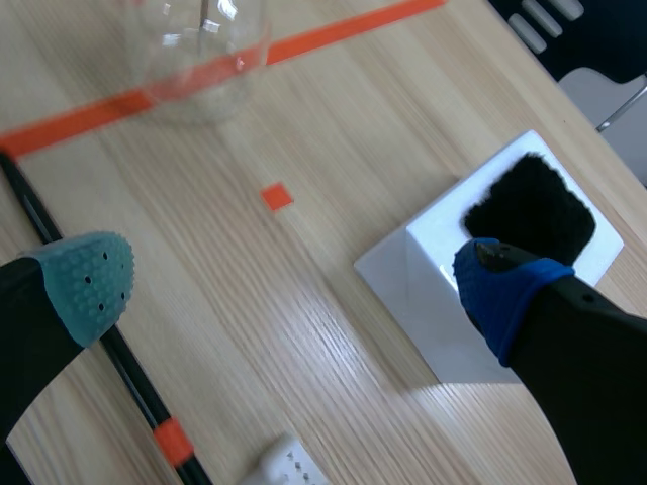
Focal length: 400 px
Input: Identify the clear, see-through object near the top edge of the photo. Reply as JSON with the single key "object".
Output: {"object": "glass or clear plastic container"}
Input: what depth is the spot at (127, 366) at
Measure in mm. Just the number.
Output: 211
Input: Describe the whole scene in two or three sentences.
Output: A gripper with one teal fingertip and one blue fingertip is above a light wood-grain table marked with orange tape. A white block-shaped object with a fuzzy black patch on top sits at the right, and a clear container stands near the top left. A thin black bar with an orange band runs along the left, and part of a white object shows at the bottom edge.
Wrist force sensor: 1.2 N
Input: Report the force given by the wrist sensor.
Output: The wrist force sensor reads 1.2 N.
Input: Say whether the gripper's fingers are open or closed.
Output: Open, spread wide apart
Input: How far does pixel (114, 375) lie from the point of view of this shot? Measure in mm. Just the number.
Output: 227
